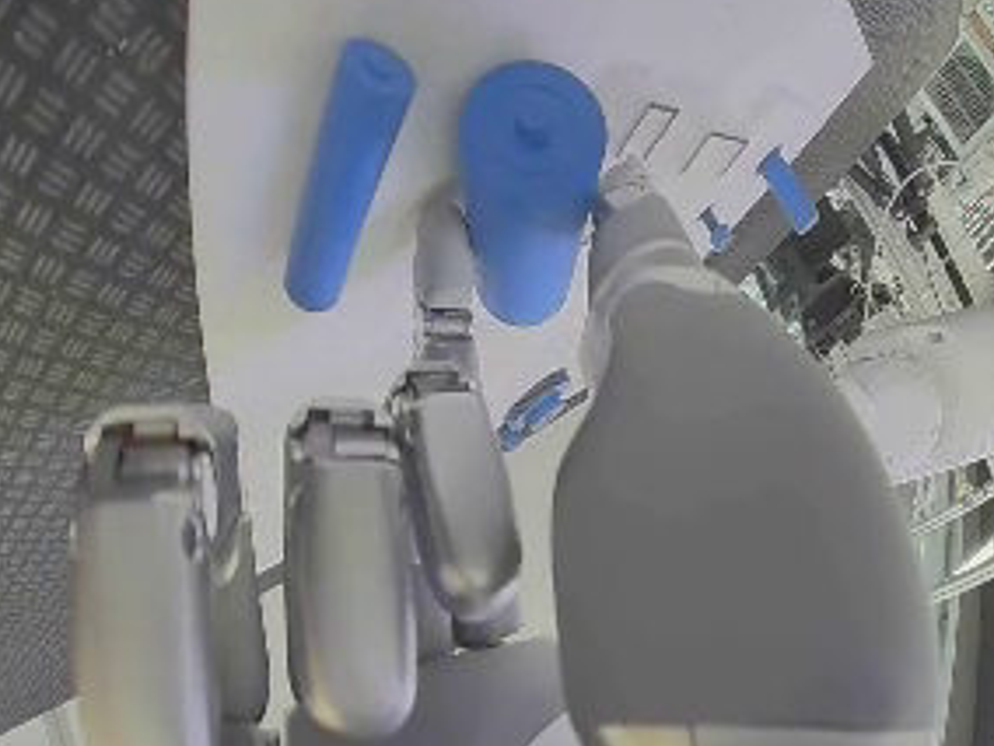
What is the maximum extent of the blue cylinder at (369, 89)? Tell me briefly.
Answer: That's around 5.0 cm.
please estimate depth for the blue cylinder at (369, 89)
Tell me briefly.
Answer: Roughly 7.2 cm from the viewpoint.
